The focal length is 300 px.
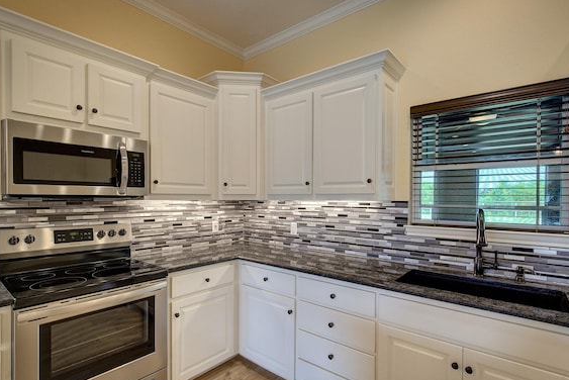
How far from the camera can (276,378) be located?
222cm

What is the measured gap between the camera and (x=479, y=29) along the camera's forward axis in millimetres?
1937

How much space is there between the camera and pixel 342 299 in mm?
1832

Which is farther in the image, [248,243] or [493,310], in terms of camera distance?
[248,243]

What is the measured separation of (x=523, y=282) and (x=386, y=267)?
0.73 m

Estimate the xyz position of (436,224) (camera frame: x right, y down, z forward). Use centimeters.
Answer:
(103, 24, 208)

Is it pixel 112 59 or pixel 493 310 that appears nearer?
pixel 493 310

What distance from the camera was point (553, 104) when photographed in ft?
5.68

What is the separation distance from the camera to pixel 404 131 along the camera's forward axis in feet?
7.21

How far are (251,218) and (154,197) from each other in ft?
3.75

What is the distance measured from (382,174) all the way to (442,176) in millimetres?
445

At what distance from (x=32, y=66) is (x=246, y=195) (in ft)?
5.13

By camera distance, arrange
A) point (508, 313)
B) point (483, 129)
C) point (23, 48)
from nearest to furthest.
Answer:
1. point (508, 313)
2. point (23, 48)
3. point (483, 129)

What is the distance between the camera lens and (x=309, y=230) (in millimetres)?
2649

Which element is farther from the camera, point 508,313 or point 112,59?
point 112,59

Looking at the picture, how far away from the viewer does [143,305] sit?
181 cm

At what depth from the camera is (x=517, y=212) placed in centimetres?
182

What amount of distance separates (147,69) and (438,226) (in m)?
2.24

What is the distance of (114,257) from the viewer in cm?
213

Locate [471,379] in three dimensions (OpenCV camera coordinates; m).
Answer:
(0.88, 0.89, 1.41)

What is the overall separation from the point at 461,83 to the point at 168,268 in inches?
88.3

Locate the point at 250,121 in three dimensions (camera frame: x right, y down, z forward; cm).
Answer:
(-29, -58, 260)

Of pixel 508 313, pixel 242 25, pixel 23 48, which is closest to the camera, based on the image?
pixel 508 313
